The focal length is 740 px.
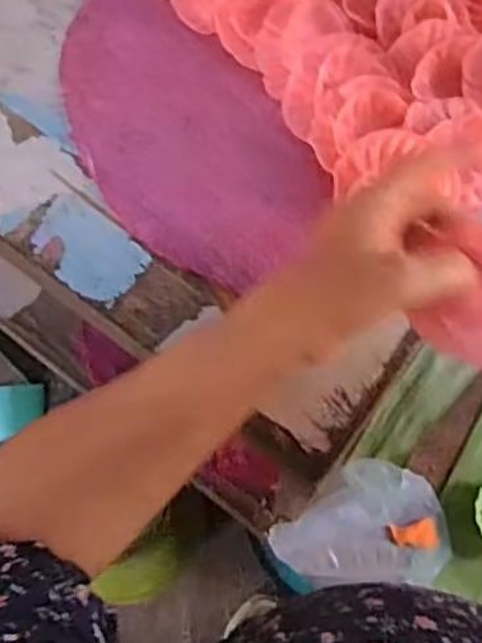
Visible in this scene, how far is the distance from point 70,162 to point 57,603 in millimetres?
270

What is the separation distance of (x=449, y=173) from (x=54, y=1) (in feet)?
0.98

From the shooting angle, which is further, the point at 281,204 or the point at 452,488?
the point at 452,488

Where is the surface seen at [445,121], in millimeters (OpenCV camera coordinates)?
(126, -124, 451)

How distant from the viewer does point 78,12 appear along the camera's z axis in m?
0.51

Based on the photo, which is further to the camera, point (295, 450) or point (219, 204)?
point (219, 204)

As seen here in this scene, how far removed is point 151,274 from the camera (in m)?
0.44

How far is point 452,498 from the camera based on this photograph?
615 mm

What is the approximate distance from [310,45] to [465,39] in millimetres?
99

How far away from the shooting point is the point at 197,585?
1329 millimetres

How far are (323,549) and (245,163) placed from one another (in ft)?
1.07

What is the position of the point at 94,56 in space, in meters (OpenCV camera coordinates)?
(-0.099, -0.179, 0.495)

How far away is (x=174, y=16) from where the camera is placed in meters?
0.50

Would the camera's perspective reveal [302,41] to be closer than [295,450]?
No

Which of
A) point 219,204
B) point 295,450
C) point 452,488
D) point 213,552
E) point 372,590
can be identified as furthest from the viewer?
point 213,552

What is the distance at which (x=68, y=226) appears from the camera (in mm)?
451

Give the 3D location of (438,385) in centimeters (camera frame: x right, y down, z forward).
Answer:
(17.4, 5.6, 65.2)

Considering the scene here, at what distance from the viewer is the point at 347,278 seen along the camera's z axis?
316 millimetres

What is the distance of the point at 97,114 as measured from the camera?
1.559ft

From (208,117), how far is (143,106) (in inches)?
1.72

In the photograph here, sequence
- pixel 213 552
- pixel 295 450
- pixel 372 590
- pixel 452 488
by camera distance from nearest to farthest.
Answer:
pixel 372 590 < pixel 295 450 < pixel 452 488 < pixel 213 552

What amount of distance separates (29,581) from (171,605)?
42.28 inches

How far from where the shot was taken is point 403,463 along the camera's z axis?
24.88 inches
